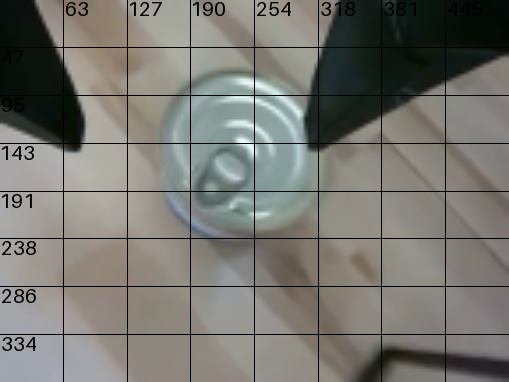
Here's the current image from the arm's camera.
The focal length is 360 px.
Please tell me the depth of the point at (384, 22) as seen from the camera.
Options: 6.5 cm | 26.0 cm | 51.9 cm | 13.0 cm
6.5 cm
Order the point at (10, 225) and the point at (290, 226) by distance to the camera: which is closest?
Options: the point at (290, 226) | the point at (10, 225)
the point at (10, 225)
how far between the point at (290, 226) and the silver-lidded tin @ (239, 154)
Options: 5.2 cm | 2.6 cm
5.2 cm
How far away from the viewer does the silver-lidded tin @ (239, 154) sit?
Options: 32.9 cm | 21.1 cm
21.1 cm
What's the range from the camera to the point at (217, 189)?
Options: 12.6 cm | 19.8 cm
19.8 cm
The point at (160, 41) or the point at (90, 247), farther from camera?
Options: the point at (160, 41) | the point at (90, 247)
the point at (160, 41)
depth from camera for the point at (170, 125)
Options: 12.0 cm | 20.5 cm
20.5 cm
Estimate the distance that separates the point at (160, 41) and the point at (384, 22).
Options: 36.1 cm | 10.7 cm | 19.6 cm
19.6 cm
